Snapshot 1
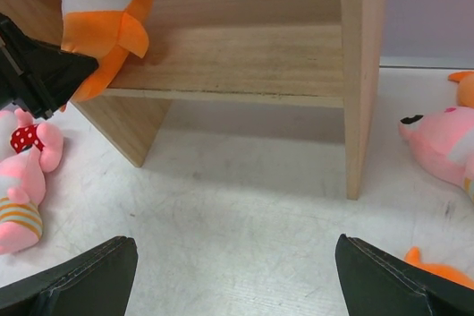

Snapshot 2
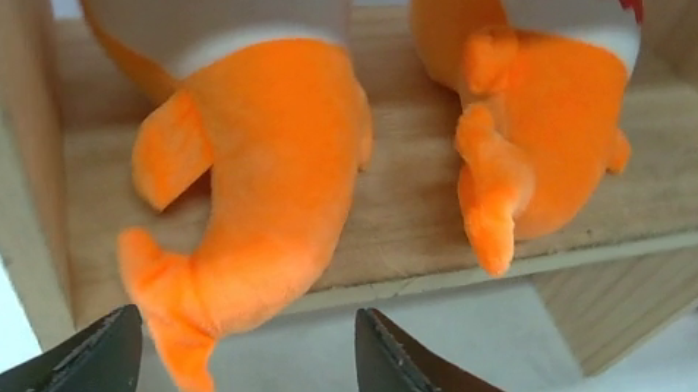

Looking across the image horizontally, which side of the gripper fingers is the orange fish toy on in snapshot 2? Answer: right
